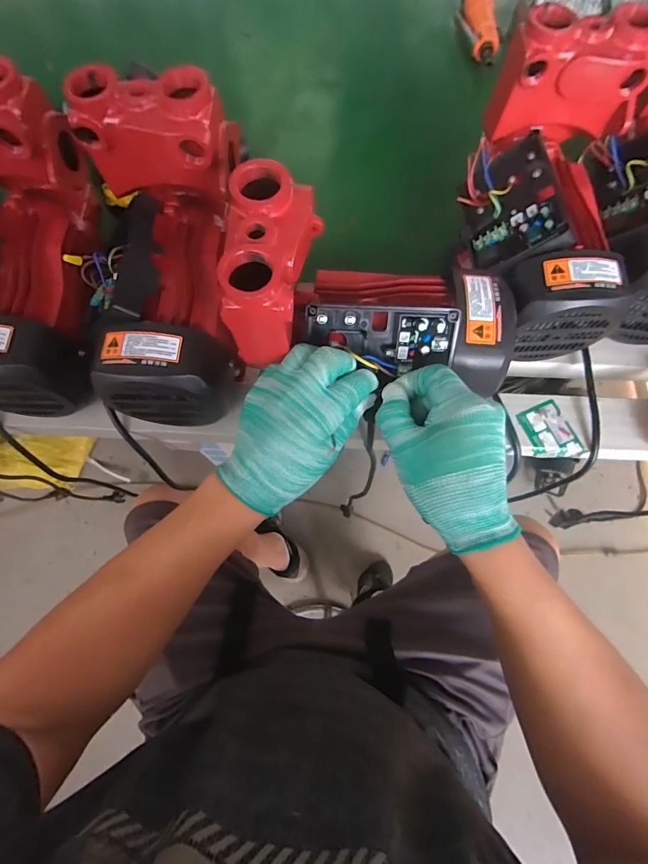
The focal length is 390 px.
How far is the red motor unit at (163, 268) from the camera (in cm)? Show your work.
Opposite edges: (147, 78), (183, 427)
Real size ≈ 32.6 cm
Size in the image = sqrt((183 - 147)^2 + (427 - 78)^2) = 351 px
Distance = focal length * real size / size in the image = 390 * 32.6 / 351 = 36.2 cm
